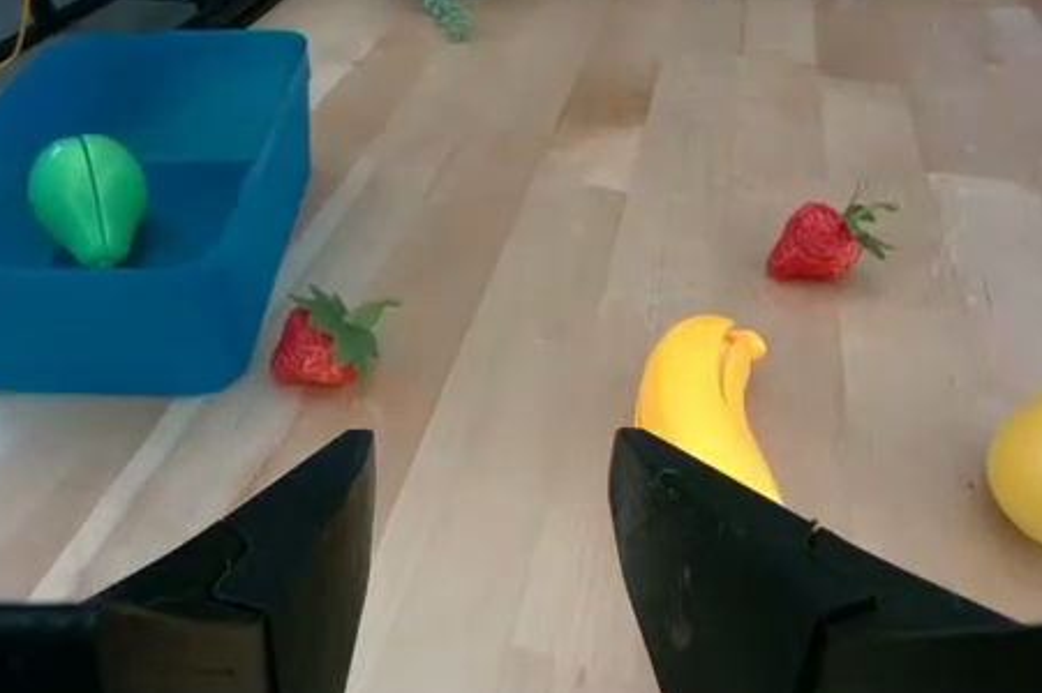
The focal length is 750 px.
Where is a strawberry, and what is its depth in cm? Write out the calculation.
Position in the image: (326, 340)
Edges: (283, 332), (378, 349)
Span in pixels = √((378 − 283)² + (349 − 332)²) = 97 px
Physical span ≈ 3.5 cm
Depth = focal length × physical span ÷ span in pixels = 750 × 3.5 ÷ 97 = 27.1 cm
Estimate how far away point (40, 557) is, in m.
0.225
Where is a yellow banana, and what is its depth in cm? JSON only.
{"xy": [696, 370], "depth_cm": 23.6}
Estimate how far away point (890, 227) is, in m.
0.338
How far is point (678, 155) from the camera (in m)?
0.390
